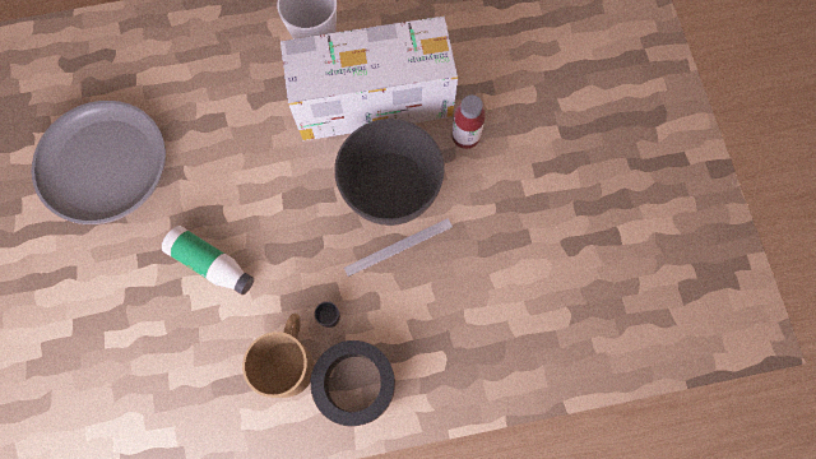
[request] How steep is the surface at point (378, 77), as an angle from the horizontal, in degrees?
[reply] 0 deg
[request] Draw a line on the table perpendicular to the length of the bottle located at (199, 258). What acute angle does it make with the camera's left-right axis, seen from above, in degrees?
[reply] 57 deg
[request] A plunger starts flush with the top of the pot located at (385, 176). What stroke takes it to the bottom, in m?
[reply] 0.075 m
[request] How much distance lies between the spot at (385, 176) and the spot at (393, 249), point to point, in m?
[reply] 0.116 m
